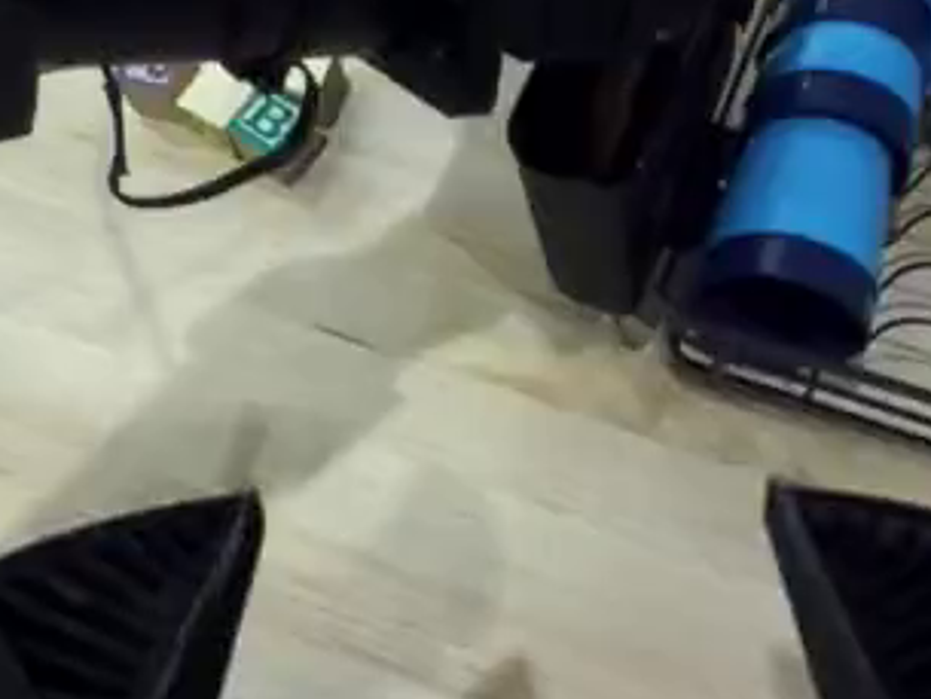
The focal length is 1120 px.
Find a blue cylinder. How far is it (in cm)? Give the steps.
Location: (795, 273)
Endpoints: (759, 89), (913, 124)
Size in pixels = sqrt((913 - 759)**2 + (124 - 89)**2) = 158 px
True size ~ 6.5 cm
Distance = focal length * true size / size in pixels = 1120 * 6.5 / 158 = 46.1 cm
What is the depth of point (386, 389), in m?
0.519
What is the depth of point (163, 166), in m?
0.561
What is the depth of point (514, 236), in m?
0.542
